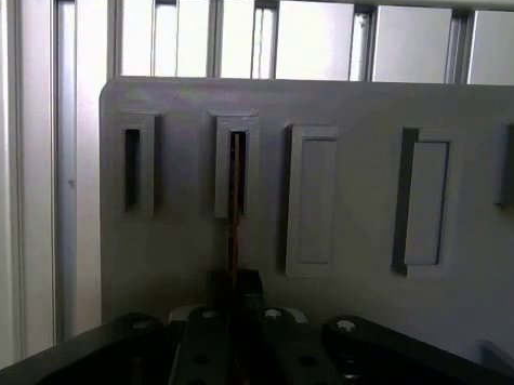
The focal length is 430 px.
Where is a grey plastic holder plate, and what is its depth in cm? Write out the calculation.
Location: (326, 212)
Edges: (320, 321), (326, 82)
Size in the image = √((326 - 320)² + (321 - 82)²) = 239 px
Physical size ≈ 9.7 cm
Distance = focal length × physical size / size in the image = 430 × 9.7 / 239 = 17.5 cm
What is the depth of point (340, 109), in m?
0.163
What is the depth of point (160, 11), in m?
0.169
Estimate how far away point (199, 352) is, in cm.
9.5
